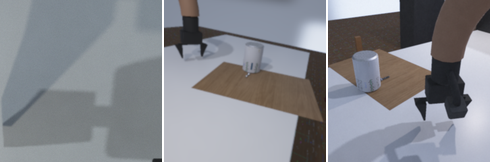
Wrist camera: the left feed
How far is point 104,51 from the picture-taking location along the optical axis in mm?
98

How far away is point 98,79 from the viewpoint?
103 mm

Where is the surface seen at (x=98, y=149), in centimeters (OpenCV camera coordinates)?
(0.9, 3.5, 11.7)

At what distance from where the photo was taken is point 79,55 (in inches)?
3.88

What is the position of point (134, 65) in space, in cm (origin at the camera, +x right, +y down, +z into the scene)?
(2.4, -0.7, 10.1)

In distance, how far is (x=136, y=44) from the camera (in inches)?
3.85

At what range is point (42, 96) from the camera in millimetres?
105

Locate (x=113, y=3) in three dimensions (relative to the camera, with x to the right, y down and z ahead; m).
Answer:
(0.013, -0.032, 0.091)

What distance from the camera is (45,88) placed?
4.08 inches

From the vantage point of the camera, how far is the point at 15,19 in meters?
0.092

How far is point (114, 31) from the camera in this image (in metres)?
0.095

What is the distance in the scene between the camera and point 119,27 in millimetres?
95
